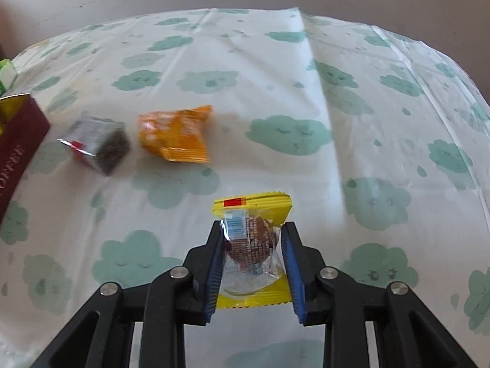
Would a 50 millimetres slot accommodate the orange packet near (170, 135) widthwise?
Yes
distance from the yellow-edged packet near (254, 279) to the orange packet near (170, 135)?
104 millimetres
I want the one farther from the camera, the orange packet near (170, 135) or the yellow-edged packet near (254, 279).
The orange packet
